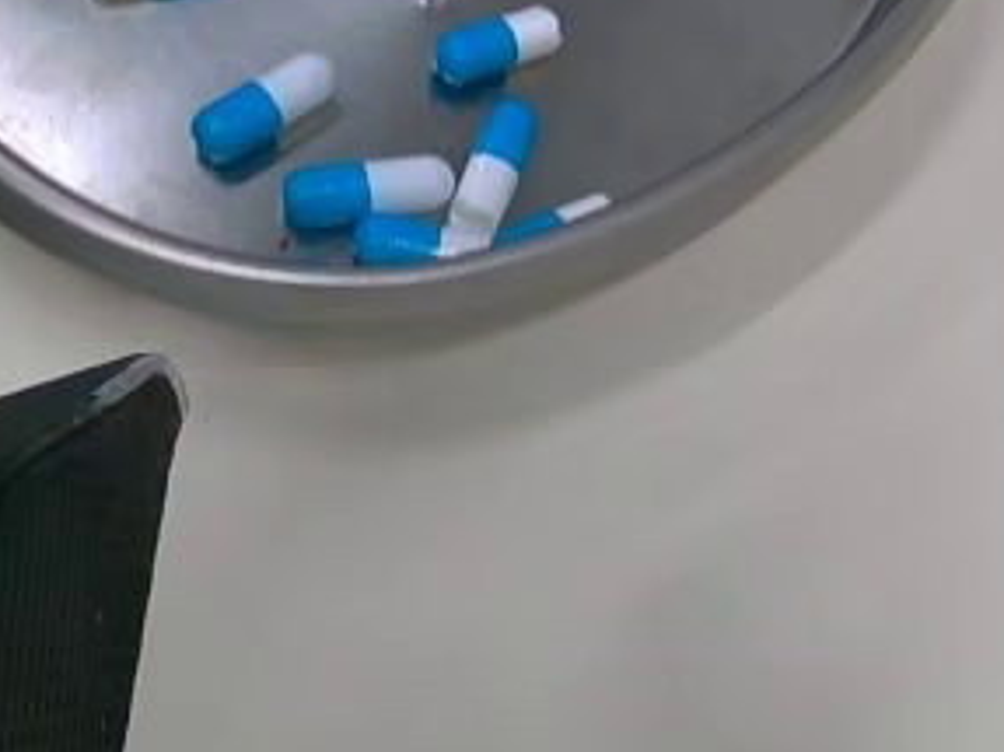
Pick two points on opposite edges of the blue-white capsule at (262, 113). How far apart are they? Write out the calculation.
Physical span ≈ 2.1 cm
Endpoints: (197, 149), (330, 77)
Span in the image = √((330 - 197)² + (149 - 77)²) = 151 px
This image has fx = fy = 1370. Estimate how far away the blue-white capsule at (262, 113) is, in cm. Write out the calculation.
Distance from the camera = focal length · physical span / span in the image = 1370 · 2.1 / 151 = 19.1 cm
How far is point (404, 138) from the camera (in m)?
0.19
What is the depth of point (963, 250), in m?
0.20
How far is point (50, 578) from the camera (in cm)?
7.5
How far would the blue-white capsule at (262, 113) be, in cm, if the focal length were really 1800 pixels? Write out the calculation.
Distance from the camera = focal length · physical span / span in the image = 1800 · 2.1 / 151 = 25.0 cm
